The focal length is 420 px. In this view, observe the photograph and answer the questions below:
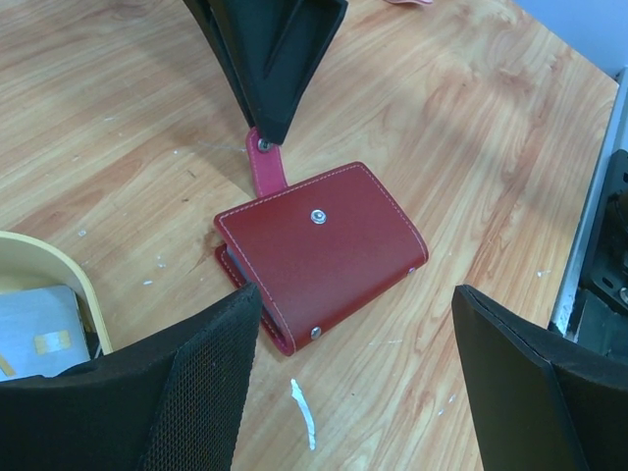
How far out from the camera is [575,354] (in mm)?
80

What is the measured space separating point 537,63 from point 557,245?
24.9 cm

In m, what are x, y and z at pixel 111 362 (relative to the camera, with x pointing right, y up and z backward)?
(-0.037, -0.024, -0.082)

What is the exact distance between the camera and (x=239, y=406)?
126 millimetres

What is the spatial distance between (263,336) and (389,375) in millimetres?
72

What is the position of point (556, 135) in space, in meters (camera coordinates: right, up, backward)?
(0.240, 0.099, -0.394)

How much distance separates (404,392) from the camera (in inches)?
8.89

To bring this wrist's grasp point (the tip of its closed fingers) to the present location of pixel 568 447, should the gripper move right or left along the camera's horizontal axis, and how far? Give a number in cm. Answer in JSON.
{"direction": "right", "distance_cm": 2.5}

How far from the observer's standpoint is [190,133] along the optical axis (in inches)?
10.52

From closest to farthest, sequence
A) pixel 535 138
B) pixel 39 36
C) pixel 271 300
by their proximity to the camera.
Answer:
pixel 271 300, pixel 39 36, pixel 535 138

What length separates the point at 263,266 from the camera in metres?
0.22

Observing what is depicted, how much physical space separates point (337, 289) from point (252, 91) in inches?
4.25

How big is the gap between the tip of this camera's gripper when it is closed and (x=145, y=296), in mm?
116

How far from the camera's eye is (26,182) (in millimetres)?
225

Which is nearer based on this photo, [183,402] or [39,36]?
[183,402]

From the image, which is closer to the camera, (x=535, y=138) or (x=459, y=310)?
(x=459, y=310)

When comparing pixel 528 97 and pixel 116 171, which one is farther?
pixel 528 97

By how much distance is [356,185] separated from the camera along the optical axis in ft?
0.85

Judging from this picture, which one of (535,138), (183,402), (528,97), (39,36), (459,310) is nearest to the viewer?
(183,402)

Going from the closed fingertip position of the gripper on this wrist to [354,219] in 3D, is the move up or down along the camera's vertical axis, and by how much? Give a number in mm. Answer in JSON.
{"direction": "up", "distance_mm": 29}

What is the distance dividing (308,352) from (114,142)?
0.521 ft

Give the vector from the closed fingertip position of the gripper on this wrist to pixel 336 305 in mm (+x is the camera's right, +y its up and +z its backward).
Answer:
(-3, -16, -70)

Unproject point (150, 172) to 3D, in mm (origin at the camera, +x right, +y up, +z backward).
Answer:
(-90, 35, -247)

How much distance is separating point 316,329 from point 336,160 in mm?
128

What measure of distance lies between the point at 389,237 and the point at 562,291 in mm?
155

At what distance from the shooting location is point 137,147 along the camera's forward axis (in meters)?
0.25

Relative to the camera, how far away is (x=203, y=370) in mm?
98
